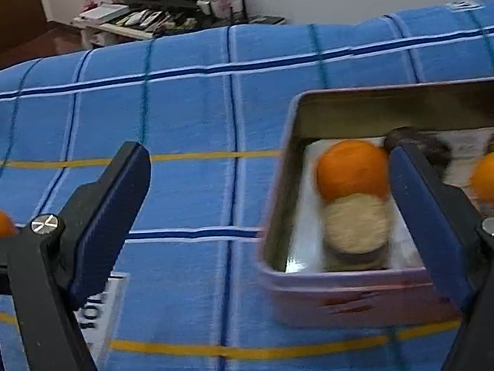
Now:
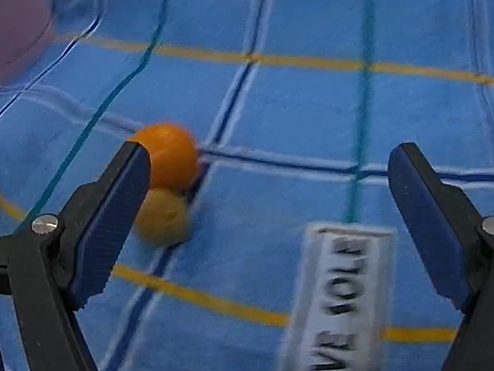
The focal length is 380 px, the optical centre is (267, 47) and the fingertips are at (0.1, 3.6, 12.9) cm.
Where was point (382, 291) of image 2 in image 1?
[113, 314]
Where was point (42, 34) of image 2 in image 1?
out of view
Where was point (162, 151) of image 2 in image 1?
out of view
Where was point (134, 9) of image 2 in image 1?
out of view
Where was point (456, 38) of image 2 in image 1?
[215, 124]
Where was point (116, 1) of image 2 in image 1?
out of view
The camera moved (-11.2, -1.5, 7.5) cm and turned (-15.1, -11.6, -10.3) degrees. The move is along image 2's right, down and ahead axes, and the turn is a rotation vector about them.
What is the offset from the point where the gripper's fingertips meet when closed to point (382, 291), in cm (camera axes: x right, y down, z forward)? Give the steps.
Match in image 1: (113, 314)
Lens distortion: too large to triangulate
Depth: about 12.3 cm
Right of the camera: about 4.6 cm
Down from the camera: about 9.7 cm
From the fingertips = (right, down, depth) - fingertips = (4.6, 9.7, 12.3) - (0.1, 3.6, 12.9) = (4.5, 6.1, -0.6) cm
Between the fingers? no
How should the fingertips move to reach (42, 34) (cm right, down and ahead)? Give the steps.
Match in image 1: out of view, so can't triangulate
Depth: about 29.7 cm
Right of the camera: about -20.2 cm
Down from the camera: about -1.2 cm
From the fingertips = (right, down, depth) - fingertips = (-20.2, -1.2, 29.7) - (0.1, 3.6, 12.9) = (-20.3, -4.8, 16.8) cm
Between the fingers? no
